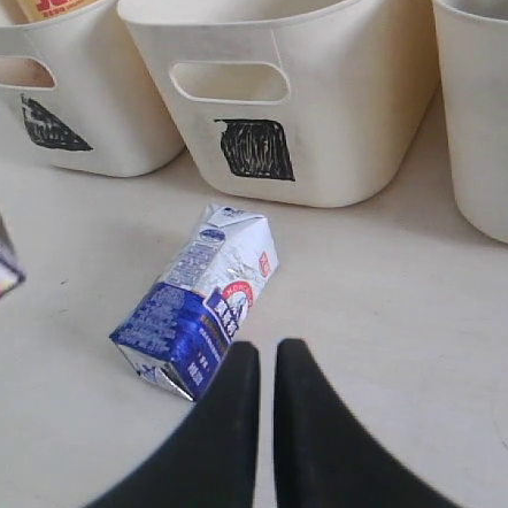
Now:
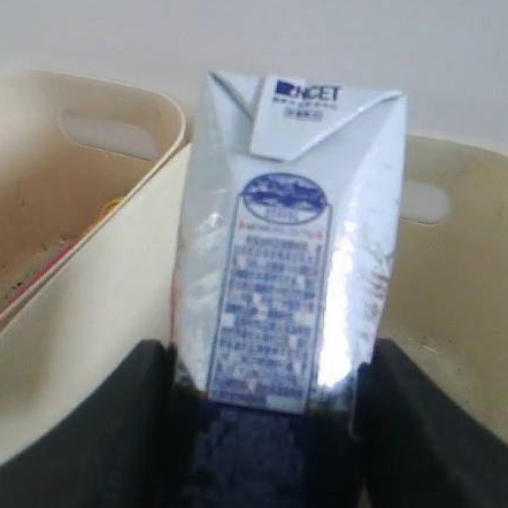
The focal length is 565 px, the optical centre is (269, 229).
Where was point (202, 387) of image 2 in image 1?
moved
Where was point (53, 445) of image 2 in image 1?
on the gripper
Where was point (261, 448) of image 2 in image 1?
on the gripper
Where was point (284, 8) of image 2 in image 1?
out of view
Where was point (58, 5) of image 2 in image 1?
out of view
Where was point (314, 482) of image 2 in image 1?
on the gripper
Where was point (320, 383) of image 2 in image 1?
moved
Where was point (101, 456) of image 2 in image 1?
on the gripper
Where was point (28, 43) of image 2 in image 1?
out of view
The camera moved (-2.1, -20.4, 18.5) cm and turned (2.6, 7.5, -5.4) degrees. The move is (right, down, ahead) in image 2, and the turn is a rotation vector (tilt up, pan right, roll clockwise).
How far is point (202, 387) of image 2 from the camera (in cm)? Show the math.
In image 1: it moved, so can't triangulate
Depth ≈ 9.2 cm
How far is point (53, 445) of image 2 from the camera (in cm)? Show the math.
In image 1: it moves with the camera, so can't triangulate
Depth ≈ 7.4 cm
